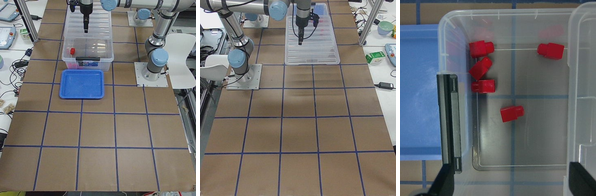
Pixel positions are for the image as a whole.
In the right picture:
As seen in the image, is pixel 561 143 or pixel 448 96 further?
pixel 561 143

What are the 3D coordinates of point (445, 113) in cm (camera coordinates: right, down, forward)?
(-8.8, 2.6, 31.5)

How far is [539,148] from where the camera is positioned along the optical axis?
500 millimetres

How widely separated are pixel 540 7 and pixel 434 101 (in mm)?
356

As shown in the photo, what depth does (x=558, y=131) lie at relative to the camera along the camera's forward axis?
49.6 centimetres

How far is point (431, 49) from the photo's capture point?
475mm

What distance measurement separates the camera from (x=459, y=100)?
334 mm

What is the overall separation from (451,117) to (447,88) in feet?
0.162

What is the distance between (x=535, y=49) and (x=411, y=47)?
1.022ft

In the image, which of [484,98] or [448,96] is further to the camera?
[484,98]

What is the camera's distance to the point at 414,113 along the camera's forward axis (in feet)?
1.606

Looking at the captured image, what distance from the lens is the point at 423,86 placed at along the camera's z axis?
1.585 ft

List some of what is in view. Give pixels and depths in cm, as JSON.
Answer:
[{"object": "red blocks", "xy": [511, 113], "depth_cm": 45.4}]

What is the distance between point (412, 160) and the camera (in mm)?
501

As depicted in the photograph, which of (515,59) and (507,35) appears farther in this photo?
(515,59)

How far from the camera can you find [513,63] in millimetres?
478

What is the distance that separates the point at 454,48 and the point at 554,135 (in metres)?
0.330

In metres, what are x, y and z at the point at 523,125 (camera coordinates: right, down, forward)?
(0.065, 0.072, 0.494)
